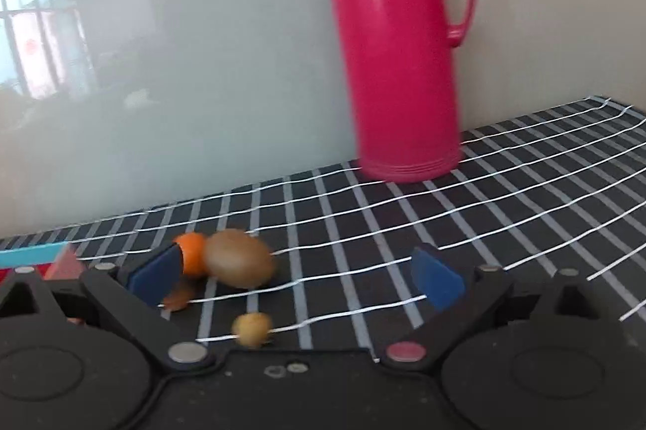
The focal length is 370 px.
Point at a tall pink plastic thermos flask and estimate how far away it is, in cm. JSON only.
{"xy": [399, 37], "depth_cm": 35.7}
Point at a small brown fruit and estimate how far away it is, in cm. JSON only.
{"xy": [238, 259], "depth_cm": 28.3}
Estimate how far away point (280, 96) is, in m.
0.485
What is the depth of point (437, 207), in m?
0.350
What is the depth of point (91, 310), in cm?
7.4
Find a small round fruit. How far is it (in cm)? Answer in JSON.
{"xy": [252, 328], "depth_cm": 22.8}
